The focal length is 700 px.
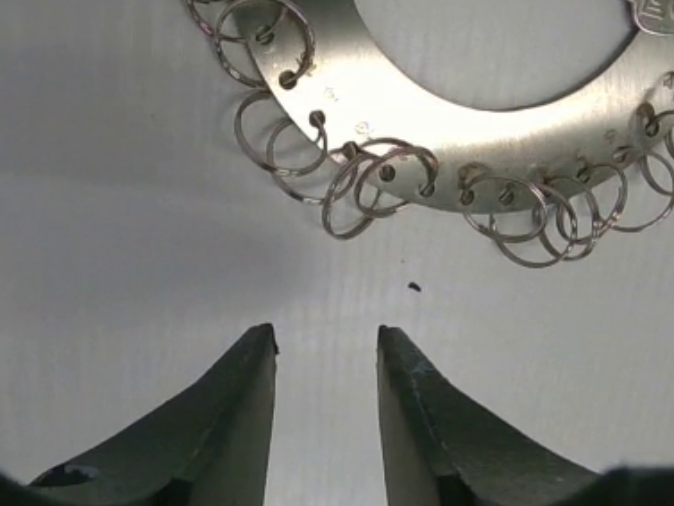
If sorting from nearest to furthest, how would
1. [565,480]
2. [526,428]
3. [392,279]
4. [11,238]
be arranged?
[565,480], [11,238], [392,279], [526,428]

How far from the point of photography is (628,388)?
21.4 cm

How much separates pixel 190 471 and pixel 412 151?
111 millimetres

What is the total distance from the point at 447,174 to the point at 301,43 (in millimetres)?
49

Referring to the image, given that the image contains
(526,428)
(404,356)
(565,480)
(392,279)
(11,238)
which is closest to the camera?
(565,480)

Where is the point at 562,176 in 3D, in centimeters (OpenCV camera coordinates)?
(6.0, -2.0, 18.6)

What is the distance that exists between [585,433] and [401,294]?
0.260 ft

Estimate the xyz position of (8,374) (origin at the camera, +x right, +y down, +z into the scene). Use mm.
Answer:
(-81, 30, 172)

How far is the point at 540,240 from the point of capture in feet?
0.627

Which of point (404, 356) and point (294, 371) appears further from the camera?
point (294, 371)

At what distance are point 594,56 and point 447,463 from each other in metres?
0.138

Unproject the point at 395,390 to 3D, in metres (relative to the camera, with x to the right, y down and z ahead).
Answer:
(0.009, 0.021, 0.106)

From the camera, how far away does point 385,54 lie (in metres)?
0.168

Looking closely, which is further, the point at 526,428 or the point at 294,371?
the point at 526,428

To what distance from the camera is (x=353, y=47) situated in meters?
0.166

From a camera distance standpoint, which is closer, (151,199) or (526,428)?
(151,199)

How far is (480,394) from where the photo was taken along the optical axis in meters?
0.203

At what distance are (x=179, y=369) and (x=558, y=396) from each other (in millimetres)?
111

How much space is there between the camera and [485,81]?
0.176m

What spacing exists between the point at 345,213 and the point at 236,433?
95 millimetres

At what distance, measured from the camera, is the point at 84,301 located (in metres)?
0.171

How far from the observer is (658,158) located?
19.2 centimetres

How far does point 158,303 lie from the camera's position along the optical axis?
175 millimetres
